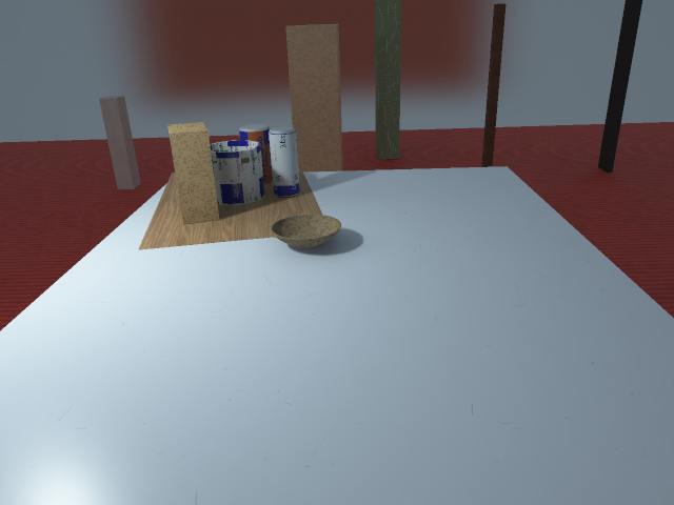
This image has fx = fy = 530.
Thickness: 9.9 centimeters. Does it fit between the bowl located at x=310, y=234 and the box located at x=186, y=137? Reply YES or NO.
YES
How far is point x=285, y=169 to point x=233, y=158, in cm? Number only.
10.5
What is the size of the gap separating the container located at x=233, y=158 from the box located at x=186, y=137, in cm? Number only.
1.0
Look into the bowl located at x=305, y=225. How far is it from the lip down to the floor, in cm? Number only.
2.2
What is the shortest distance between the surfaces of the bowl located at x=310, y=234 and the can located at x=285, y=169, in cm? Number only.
18.9
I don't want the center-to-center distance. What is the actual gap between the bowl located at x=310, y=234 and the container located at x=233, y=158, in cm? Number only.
19.3
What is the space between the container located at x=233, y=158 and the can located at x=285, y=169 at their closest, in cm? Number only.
1.9
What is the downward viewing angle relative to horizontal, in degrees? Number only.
23
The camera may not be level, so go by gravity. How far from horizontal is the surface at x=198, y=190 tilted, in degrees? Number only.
90
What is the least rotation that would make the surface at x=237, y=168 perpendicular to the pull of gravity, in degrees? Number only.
90
